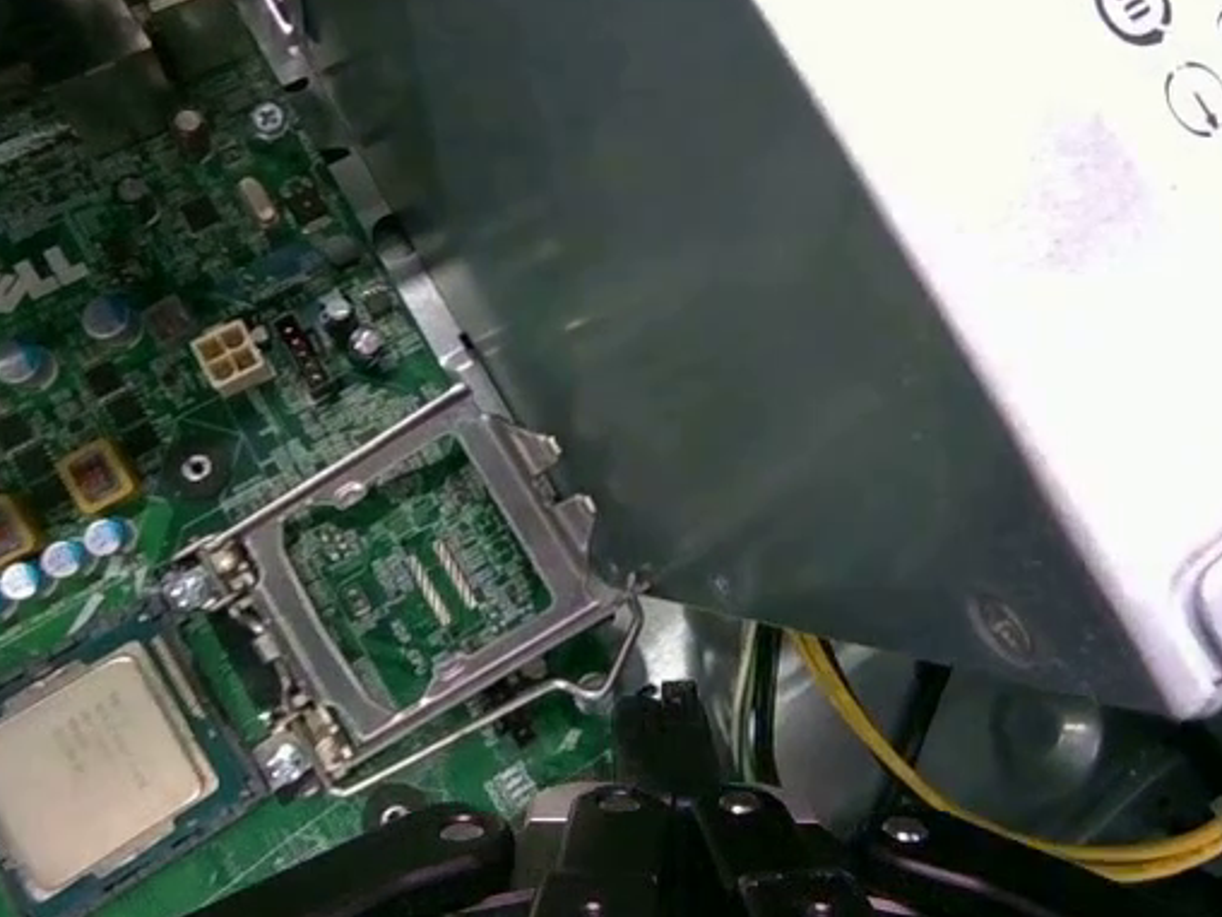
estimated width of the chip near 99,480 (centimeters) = 1.0
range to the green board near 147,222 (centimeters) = 18.5
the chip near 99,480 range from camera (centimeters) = 16.8
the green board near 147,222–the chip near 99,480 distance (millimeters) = 51
